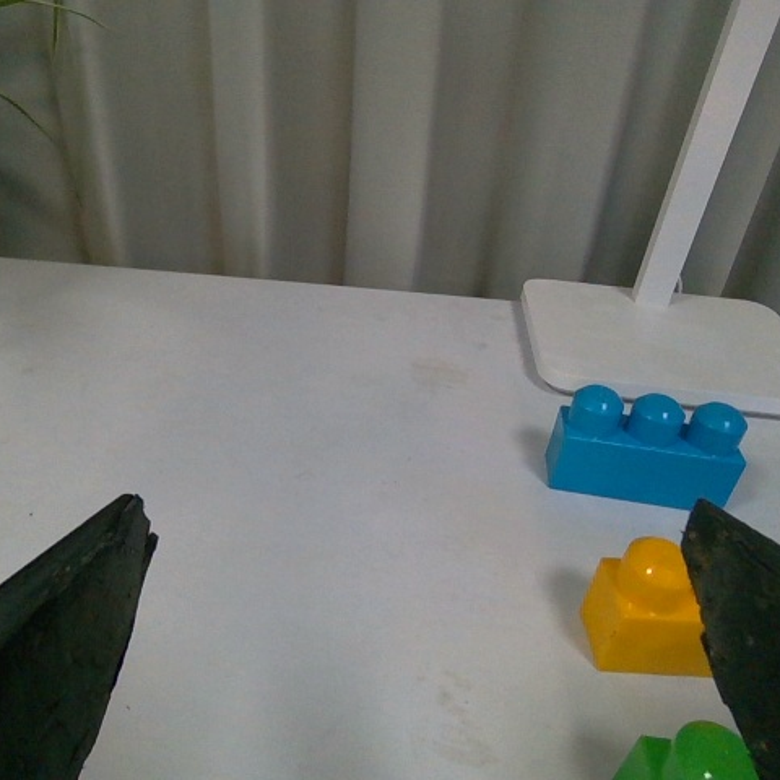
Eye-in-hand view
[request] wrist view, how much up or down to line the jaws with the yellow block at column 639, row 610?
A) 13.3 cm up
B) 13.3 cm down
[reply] B) 13.3 cm down
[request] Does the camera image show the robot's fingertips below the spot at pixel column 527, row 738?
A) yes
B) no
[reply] B) no
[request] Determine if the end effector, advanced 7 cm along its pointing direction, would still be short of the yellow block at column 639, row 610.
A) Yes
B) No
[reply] A) Yes
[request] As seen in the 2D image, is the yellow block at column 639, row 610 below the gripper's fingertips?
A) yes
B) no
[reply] A) yes
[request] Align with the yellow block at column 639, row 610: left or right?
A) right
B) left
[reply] A) right
